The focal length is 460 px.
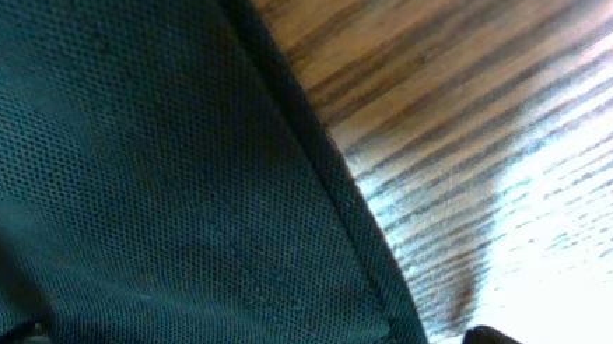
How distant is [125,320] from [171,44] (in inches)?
2.38

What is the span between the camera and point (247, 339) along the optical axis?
0.093 m

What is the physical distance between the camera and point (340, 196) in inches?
3.11

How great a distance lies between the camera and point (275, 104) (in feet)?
0.227

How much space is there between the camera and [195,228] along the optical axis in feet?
0.260

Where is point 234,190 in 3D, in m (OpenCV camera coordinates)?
(-0.012, 0.003, 0.076)

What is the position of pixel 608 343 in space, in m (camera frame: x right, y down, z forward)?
(0.068, 0.039, 0.110)

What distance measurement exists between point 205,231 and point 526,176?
0.057 meters

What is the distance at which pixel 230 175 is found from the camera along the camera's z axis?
0.246 ft

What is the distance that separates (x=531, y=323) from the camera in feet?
0.344

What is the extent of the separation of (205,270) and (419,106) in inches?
1.87

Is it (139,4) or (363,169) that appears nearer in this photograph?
(139,4)

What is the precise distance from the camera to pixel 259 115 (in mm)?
70

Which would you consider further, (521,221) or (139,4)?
(521,221)

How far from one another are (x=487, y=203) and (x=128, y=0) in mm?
68

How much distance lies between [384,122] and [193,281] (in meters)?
0.045

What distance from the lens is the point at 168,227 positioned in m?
0.079

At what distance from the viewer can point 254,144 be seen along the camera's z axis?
0.073 metres

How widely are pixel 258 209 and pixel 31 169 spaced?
38mm

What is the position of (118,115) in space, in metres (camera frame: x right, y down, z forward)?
(-0.029, -0.009, 0.067)
